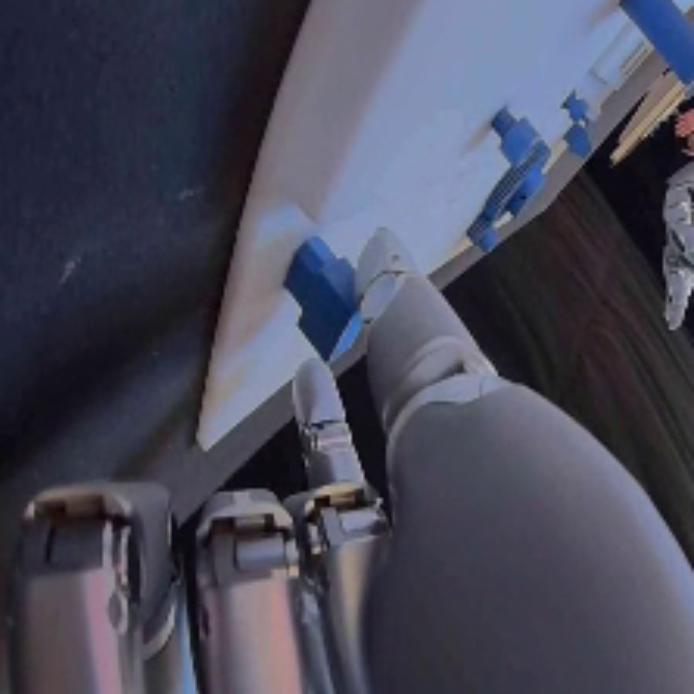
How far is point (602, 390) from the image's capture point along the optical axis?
1.073 meters

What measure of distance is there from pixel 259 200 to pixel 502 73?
7.1cm

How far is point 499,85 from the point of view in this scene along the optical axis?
0.111 meters

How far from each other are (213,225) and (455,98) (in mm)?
63

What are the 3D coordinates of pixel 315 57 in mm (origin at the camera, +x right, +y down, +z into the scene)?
(-7, -43, 73)

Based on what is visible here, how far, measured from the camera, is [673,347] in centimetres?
173.6

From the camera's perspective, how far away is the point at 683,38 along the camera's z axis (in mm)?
102

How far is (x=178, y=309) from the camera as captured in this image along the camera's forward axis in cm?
10.5

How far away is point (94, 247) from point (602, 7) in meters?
0.155

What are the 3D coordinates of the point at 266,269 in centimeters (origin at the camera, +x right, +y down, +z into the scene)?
(-2.3, -1.8, 11.8)

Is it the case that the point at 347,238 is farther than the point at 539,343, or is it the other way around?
the point at 539,343

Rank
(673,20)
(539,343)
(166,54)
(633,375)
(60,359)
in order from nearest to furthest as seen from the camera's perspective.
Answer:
(166,54), (60,359), (673,20), (539,343), (633,375)

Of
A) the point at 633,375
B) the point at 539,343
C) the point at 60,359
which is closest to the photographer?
the point at 60,359

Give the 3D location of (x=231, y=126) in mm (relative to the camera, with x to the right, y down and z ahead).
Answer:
(-23, -35, 79)

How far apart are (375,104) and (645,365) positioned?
5.704ft

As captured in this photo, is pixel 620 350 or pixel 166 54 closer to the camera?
pixel 166 54

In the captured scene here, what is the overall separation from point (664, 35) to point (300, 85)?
0.127 meters

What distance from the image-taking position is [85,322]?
7.9cm

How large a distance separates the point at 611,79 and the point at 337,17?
0.272 meters

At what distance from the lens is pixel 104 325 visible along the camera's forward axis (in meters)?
0.084

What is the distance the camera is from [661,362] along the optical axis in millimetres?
1500

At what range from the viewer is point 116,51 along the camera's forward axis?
0.051m

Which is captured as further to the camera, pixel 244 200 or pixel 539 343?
pixel 539 343
